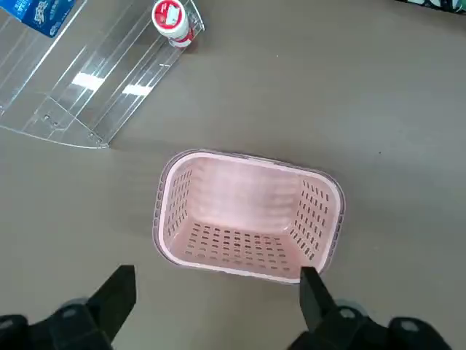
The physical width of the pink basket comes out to 7.8 inches.
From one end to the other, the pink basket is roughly 11.7 inches.
